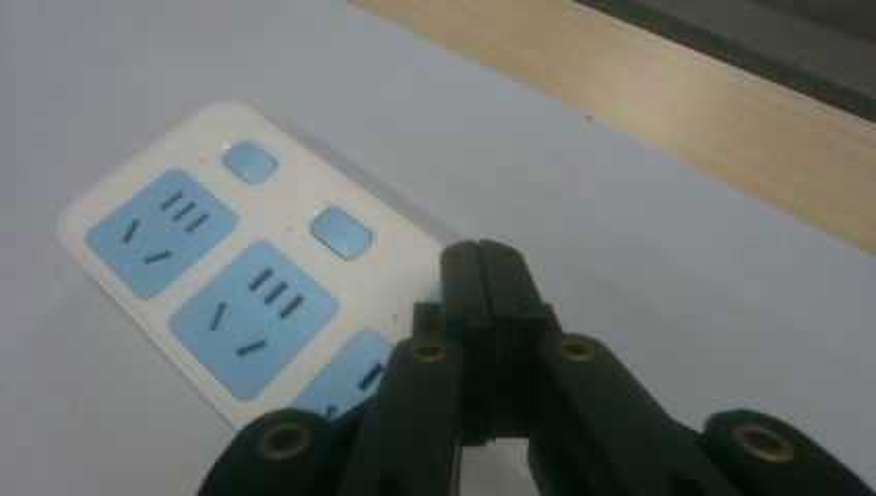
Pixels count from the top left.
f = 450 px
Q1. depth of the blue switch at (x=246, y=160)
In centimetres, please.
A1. Around 14.6 centimetres.

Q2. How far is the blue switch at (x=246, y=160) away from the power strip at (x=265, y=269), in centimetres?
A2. Around 4.2 centimetres.

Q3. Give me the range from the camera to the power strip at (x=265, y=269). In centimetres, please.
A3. Around 12.8 centimetres.

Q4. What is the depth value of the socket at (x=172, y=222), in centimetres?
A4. Around 13.5 centimetres.

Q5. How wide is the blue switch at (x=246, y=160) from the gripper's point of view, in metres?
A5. Around 0.011 metres.

